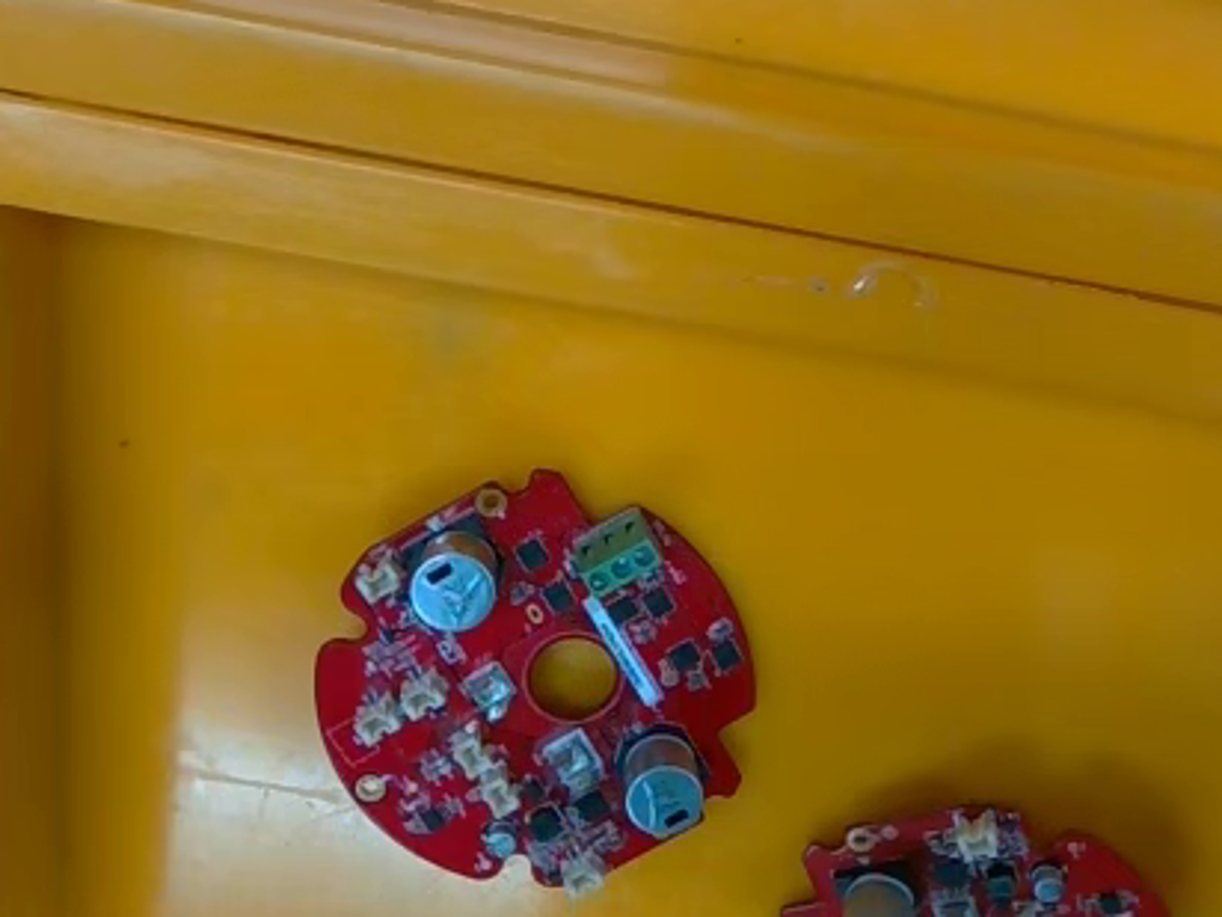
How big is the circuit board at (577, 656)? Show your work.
True size ≈ 9.0 cm
Opposite edges: (355, 795), (710, 573)
Size in the image = √((710 - 355)² + (795 - 573)²) = 419 px
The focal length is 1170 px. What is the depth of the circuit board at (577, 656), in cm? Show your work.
Depth = focal length · true size / size in the image = 1170 · 9.0 / 419 = 25.1 cm
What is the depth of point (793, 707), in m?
0.258
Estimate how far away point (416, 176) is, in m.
0.158
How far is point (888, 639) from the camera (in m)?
0.252
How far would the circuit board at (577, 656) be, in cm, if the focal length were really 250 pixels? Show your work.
Depth = focal length · true size / size in the image = 250 · 9.0 / 419 = 5.4 cm
